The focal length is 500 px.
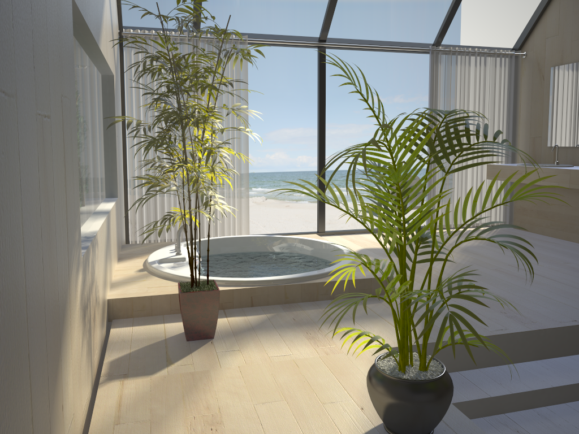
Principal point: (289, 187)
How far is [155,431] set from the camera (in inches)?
70.0

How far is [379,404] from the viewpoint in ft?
5.58

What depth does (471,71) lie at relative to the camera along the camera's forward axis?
5775 mm

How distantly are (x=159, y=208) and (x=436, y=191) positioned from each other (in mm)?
3085

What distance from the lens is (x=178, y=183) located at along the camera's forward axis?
5.02m

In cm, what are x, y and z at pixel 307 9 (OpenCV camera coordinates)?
(55, -552, 1554)

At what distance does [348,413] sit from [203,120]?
4.94 ft

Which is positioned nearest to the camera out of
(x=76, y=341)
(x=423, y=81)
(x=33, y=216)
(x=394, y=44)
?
(x=33, y=216)

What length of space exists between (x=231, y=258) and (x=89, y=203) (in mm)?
1949

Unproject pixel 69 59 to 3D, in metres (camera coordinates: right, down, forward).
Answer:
(-0.76, -0.44, 1.73)

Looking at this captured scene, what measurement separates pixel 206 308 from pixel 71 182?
113cm

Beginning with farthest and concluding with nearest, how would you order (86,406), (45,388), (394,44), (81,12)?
(394,44)
(81,12)
(86,406)
(45,388)

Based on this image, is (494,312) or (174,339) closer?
(174,339)

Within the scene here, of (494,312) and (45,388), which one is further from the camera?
(494,312)

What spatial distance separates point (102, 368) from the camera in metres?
2.27

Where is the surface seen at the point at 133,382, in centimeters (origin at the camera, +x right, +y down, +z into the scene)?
(-67, 84, 214)

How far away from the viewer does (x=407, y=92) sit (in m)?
15.8

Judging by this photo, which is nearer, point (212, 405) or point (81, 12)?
point (212, 405)

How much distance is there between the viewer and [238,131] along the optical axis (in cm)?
510

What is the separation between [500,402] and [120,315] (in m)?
2.08

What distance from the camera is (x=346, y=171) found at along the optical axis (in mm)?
16061

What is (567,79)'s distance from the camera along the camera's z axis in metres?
5.30

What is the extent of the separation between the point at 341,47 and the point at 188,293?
369cm
